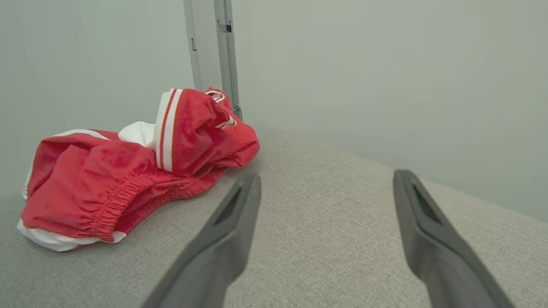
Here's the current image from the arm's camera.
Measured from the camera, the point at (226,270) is 8.5 cm away.
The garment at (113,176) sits 34.2 cm from the camera.
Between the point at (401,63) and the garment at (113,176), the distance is 60.0 cm.
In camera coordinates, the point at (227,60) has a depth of 108.6 cm.
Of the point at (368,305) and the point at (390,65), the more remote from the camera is the point at (390,65).
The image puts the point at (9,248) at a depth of 35.5 cm.
